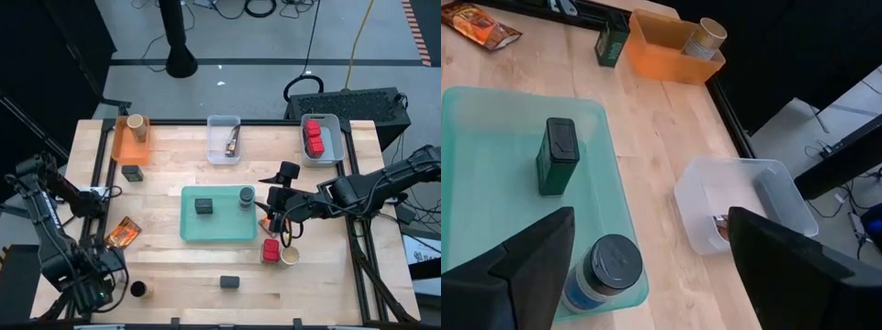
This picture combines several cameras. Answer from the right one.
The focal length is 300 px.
I'm aiming for the tray at [464, 210]: left or right from here?

left

How far to go forward till I'm level with the tray at [464, 210]? Report lengths in centimeters. Roughly is fine. Leave out the unit.

19

